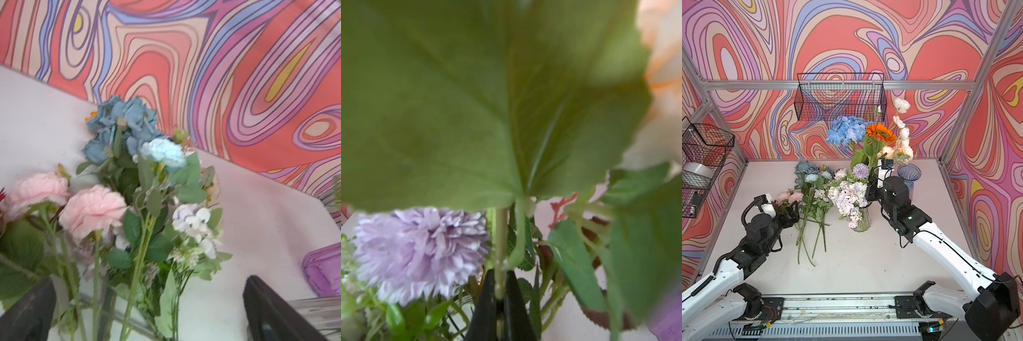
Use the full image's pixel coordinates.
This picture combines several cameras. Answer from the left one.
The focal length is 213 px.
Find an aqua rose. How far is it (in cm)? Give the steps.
Location: (162, 153)
Opposite edges: (143, 143), (185, 162)
Size in pixels = sqrt((185 - 143)**2 + (162 - 143)**2) = 46 px
Actual size ~ 6.3 cm
Distance = focal length * actual size / size in pixels = 213 * 6.3 / 46 = 29.2 cm
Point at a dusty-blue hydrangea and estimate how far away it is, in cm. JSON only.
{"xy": [120, 126], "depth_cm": 35.4}
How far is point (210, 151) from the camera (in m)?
0.658
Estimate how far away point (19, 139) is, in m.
0.354
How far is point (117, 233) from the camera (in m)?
0.264
